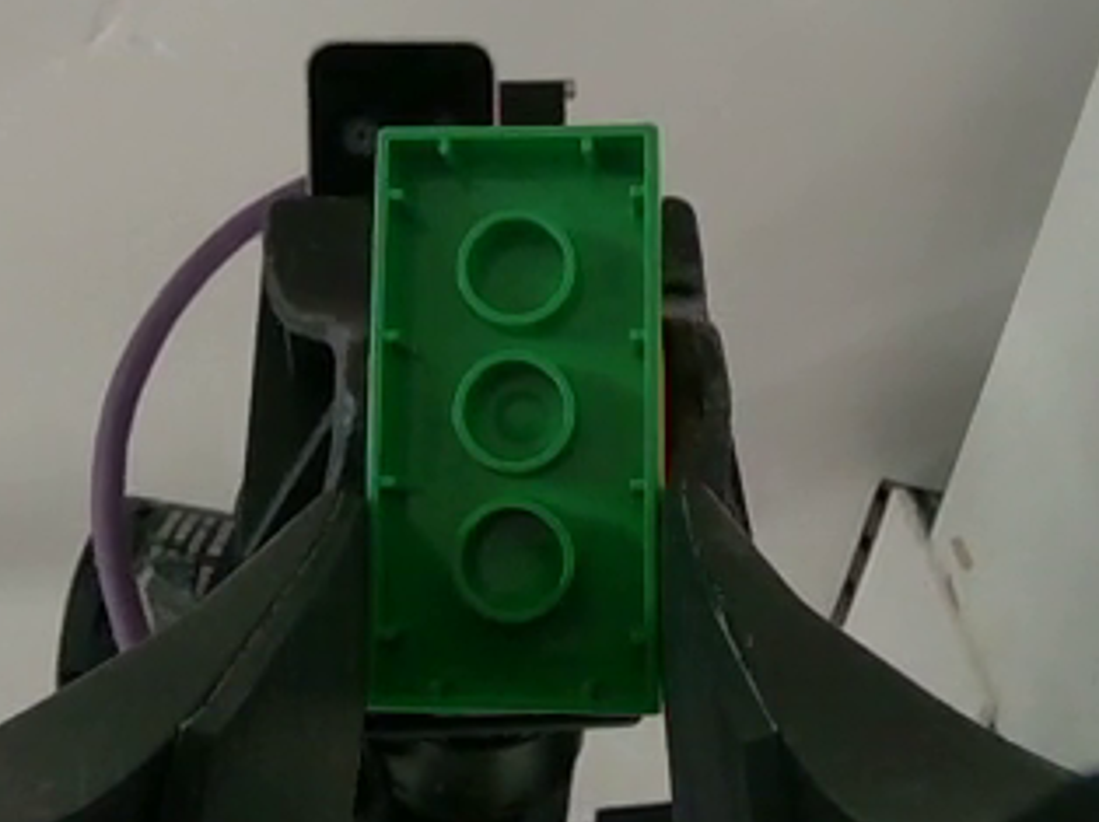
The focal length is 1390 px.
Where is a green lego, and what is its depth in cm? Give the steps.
Location: (516, 236)
Edges: (514, 131), (514, 711)
Size in the image = 711 - 131 = 580 px
Actual size ~ 6.3 cm
Distance = focal length * actual size / size in the image = 1390 * 6.3 / 580 = 15.1 cm
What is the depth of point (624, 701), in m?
0.141
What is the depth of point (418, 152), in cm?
15.7
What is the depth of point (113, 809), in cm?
6.7
